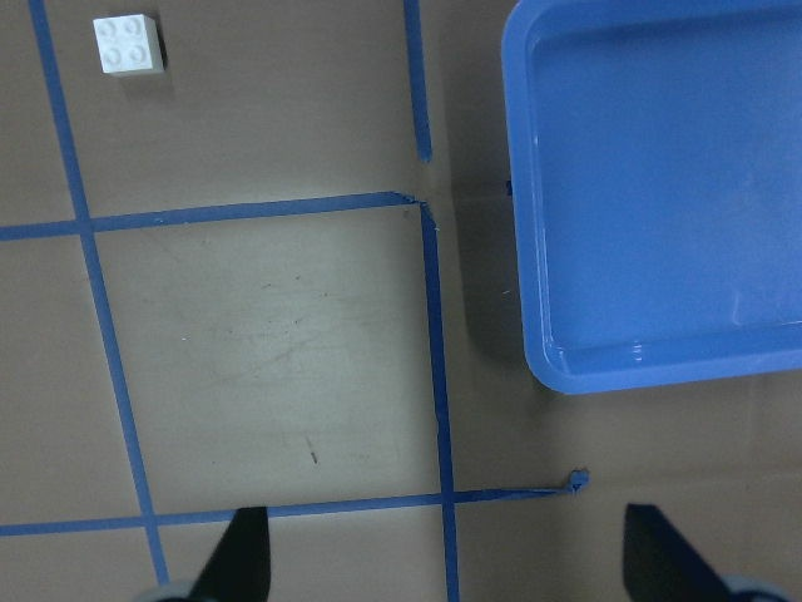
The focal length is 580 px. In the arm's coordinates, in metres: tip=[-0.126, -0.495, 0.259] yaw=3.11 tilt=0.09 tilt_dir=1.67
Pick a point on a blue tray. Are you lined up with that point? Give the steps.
Blue tray: pixel (656, 112)
Going straight down, the gripper lands at: (418, 306)
Error right in the image ≈ 0.161 m
Error up in the image ≈ 0.131 m
Image right, in the arm's axes = (cos(yaw), sin(yaw)) = (cos(3.11), sin(3.11)) = (-1.000, 0.032)
Image up, in the arm's axes = (-sin(yaw), cos(yaw)) = (-0.032, -1.000)
Move = error right · image right + error up · image up = 0.161 · (-1.000, 0.032) + 0.131 · (-0.032, -1.000) = (-0.165, -0.126) m
Target = tip + move = (-0.126, -0.495) + (-0.165, -0.126) = (-0.291, -0.621) m
Distance to move = √((-0.165)² + (-0.126)²) = 0.208 m
Lined up (within 0.02 m)? 0.208 ≥ 0.02, so no
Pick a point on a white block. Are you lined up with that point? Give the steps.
White block: pixel (129, 49)
Going straight down, the gripper lands at: (418, 306)
Error right in the image ≈ -0.179 m
Error up in the image ≈ 0.173 m
Image right, in the arm's axes = (cos(yaw), sin(yaw)) = (cos(3.11), sin(3.11)) = (-1.000, 0.032)
Image up, in the arm's axes = (-sin(yaw), cos(yaw)) = (-0.032, -1.000)
Move = error right · image right + error up · image up = -0.179 · (-1.000, 0.032) + 0.173 · (-0.032, -1.000) = (0.173, -0.179) m
Target = tip + move = (-0.126, -0.495) + (0.173, -0.179) = (0.047, -0.674) m
Distance to move = √(0.173² + (-0.179)²) = 0.249 m
Lined up (within 0.02 m)? 0.249 ≥ 0.02, so no
